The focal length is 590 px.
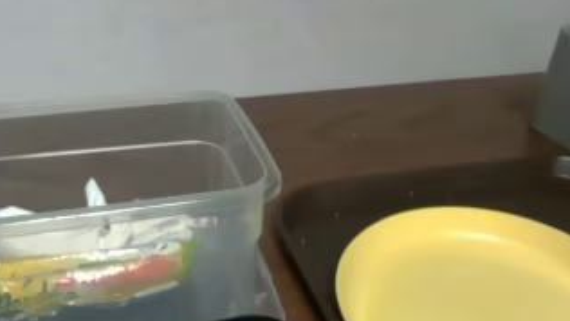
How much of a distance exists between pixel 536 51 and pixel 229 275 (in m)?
0.587

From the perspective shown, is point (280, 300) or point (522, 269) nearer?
point (280, 300)

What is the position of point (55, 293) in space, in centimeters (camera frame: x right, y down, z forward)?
(-10.4, 6.0, 26.1)

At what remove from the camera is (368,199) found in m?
0.453

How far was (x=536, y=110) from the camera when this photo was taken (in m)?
0.604

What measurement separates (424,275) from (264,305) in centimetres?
10.8

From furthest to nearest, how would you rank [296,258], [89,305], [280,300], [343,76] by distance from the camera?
[343,76]
[296,258]
[280,300]
[89,305]

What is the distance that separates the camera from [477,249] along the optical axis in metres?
0.398

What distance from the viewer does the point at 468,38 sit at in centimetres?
68.9

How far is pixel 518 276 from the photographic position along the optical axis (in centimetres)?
37.6

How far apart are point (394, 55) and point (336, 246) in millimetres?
331

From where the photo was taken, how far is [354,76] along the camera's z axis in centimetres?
66.3

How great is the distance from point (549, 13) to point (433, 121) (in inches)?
9.49

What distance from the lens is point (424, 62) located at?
26.98 inches

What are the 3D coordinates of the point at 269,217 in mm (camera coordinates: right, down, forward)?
(-11, 42, 426)

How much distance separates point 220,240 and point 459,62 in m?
0.509

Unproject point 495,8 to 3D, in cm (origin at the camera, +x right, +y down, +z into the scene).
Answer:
(24.2, -17.4, 68.3)

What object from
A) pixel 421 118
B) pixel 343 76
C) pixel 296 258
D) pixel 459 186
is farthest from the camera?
pixel 343 76

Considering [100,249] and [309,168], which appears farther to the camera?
[309,168]

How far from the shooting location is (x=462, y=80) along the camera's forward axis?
713 mm

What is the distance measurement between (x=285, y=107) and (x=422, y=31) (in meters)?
0.185

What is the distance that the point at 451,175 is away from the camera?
1.587ft

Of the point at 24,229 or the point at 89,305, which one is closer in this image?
the point at 24,229
